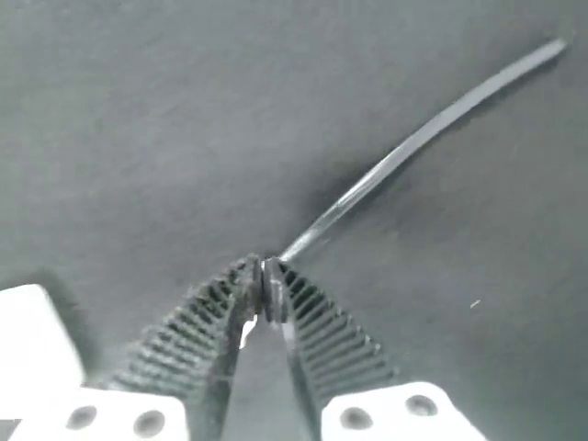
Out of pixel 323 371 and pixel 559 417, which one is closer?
pixel 323 371

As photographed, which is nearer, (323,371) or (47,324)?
(323,371)

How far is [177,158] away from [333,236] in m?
0.06

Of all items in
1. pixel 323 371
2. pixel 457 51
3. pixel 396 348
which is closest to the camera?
pixel 323 371

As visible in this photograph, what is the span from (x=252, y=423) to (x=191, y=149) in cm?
11.4

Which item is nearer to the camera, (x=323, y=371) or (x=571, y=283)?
(x=323, y=371)

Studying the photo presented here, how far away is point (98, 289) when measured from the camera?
16.5 cm

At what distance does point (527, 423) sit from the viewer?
0.543 ft

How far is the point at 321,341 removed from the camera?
93 mm

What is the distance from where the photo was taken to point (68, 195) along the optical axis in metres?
0.16

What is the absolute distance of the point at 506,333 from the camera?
158mm

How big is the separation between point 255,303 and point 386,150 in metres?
0.07

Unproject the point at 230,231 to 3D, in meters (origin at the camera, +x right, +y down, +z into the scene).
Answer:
(-0.022, 0.006, 0.157)

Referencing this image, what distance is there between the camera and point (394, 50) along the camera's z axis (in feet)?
0.46

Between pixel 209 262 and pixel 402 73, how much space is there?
97 millimetres

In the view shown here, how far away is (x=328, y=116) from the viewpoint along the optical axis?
0.479 ft

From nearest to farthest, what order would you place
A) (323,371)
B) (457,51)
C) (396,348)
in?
(323,371)
(457,51)
(396,348)

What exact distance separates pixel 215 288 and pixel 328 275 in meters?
0.06

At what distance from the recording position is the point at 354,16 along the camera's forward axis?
0.14m

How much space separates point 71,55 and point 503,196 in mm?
160

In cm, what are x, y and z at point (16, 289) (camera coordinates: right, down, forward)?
(-10.8, 3.0, 16.6)

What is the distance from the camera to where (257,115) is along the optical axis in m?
0.15

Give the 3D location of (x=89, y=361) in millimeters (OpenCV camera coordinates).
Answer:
(-82, 60, 171)
